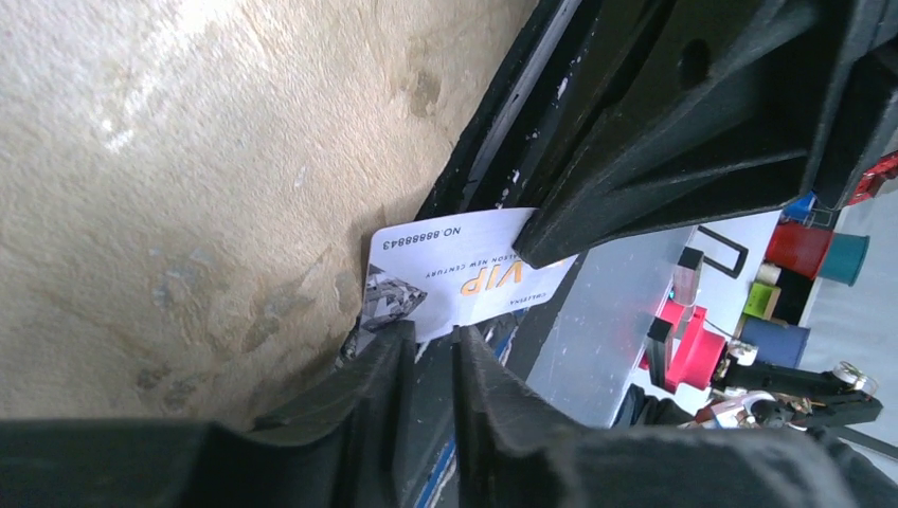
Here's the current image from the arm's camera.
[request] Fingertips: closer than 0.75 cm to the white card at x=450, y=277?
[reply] No.
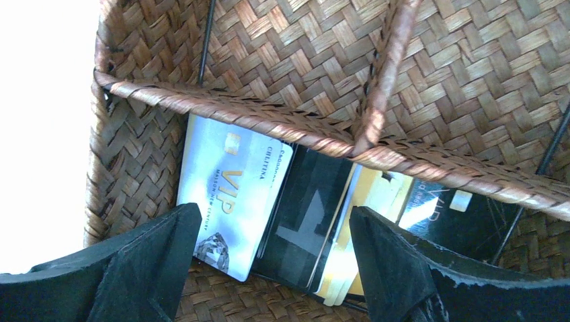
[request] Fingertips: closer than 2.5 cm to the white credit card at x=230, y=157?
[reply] No.
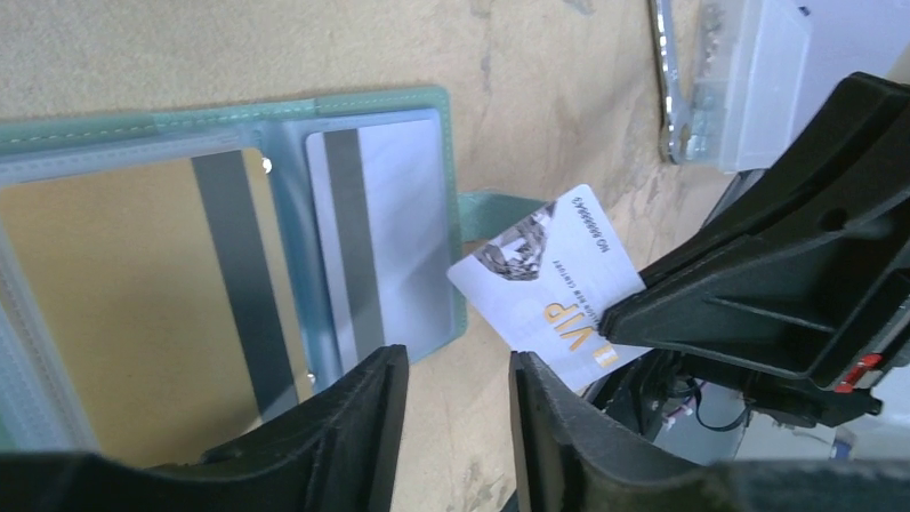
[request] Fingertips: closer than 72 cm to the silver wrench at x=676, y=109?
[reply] Yes.
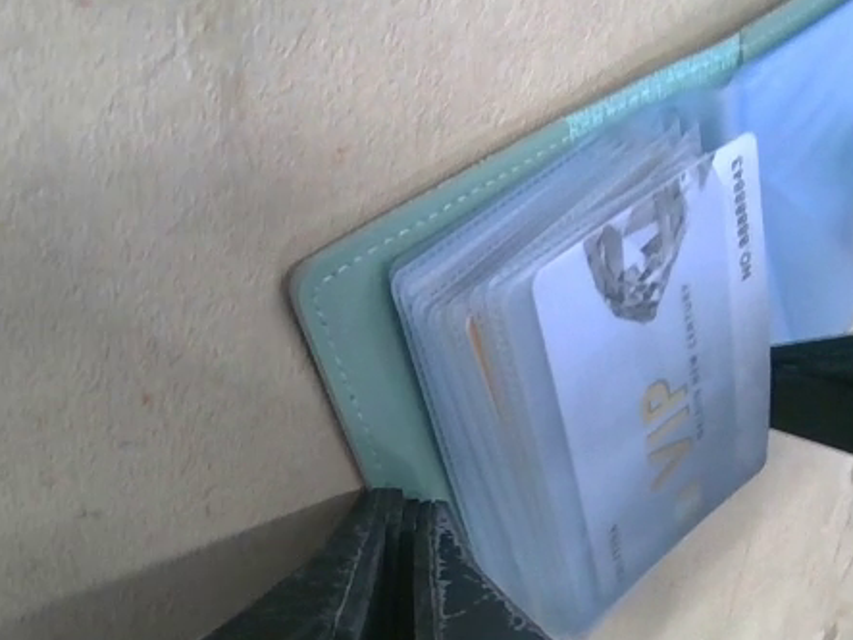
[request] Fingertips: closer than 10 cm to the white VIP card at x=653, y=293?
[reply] Yes.
